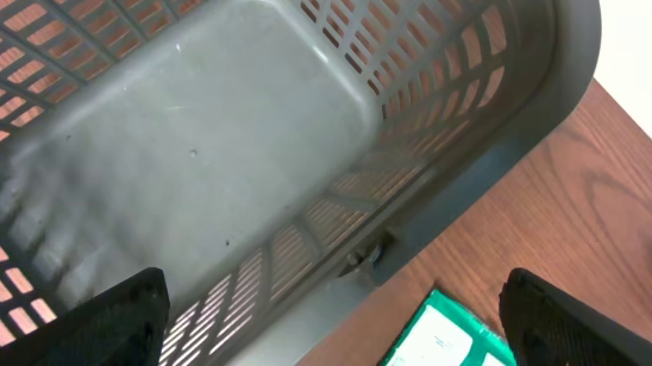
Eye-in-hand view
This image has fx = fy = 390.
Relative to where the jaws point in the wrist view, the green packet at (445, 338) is 28.4 centimetres down.
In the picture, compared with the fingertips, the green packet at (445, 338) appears lower.
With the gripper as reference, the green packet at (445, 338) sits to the right.
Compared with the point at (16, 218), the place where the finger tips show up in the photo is lower.
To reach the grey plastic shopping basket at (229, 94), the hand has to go left.
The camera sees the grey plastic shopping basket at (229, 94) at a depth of 41.6 centimetres.
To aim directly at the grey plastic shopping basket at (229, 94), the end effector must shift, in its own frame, down.
